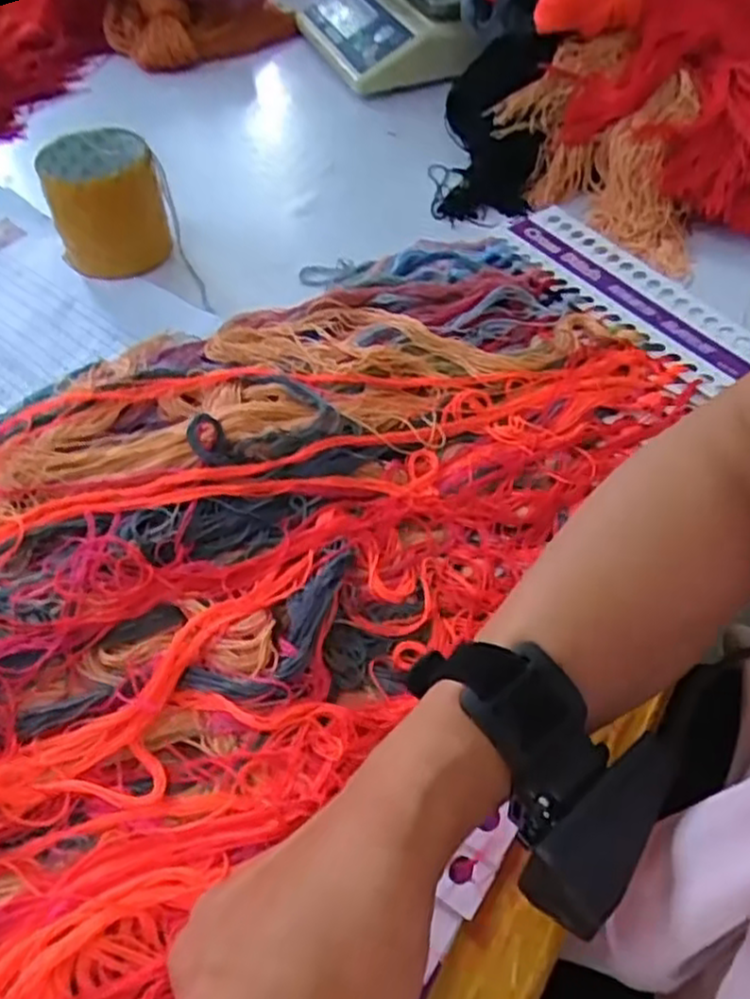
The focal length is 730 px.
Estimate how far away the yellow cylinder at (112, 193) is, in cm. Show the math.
Opposite edges: (87, 129), (124, 278)
Real size ≈ 12.1 cm
Size in the image = √((124 - 87)² + (278 - 129)²) = 154 px
Distance = focal length · real size / size in the image = 730 · 12.1 / 154 = 57.4 cm
